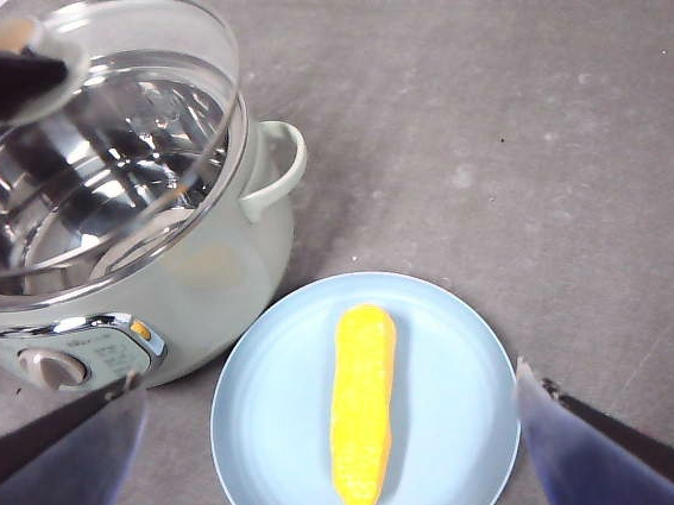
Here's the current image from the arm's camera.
**What's the remaining forward stroke to the steamer at (232, 273) (mm)? Write numbers in words.**
Two hundred sixteen millimetres.

**Which horizontal and vertical shift centers the end effector on the corn at (364, 405) (mm)? Write numbers in words.**
Right by eighteen millimetres and down by one hundred eighteen millimetres.

**Would a 400 millimetres advance of the TCP along its approach vector fall short of the corn at (364, 405)? Write 1 for yes and 0 for no.**
0

**left/right distance from the fingertips to the steamer at (232, 273)
[mm] Write numbers in words.**
Left by sixty-eight millimetres.

**I need the approach-axis distance from the fingertips to the plate at (457, 358). [mm] Write numbers in words.**
Two hundred thirteen millimetres.

